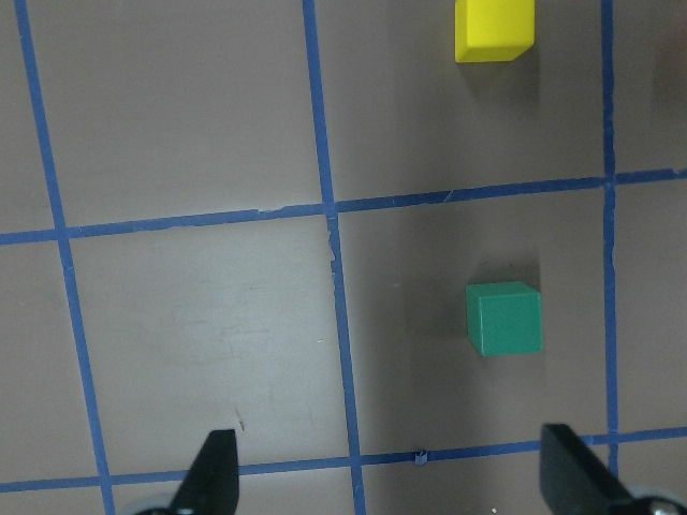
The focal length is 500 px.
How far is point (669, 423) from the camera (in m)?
0.46
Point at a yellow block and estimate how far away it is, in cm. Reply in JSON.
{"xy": [493, 28], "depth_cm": 36.5}
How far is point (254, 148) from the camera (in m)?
0.43
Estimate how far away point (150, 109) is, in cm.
42.3
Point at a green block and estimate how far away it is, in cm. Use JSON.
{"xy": [505, 319], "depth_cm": 39.7}
